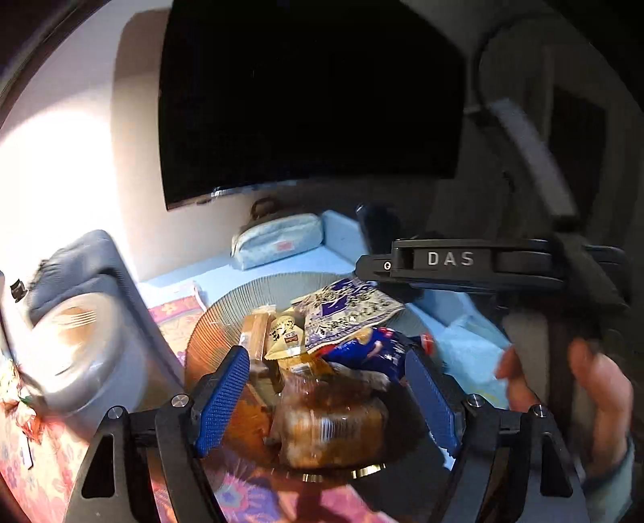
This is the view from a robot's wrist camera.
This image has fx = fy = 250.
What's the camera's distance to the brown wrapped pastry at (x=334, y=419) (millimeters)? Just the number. 162
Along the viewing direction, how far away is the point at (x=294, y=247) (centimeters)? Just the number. 50.8
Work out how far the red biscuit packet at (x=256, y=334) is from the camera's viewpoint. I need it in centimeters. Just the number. 28.8
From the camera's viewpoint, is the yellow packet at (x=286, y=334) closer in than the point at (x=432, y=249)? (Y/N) N
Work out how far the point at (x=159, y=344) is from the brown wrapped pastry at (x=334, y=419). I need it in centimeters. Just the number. 14.9
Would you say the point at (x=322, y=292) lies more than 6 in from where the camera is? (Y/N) Y
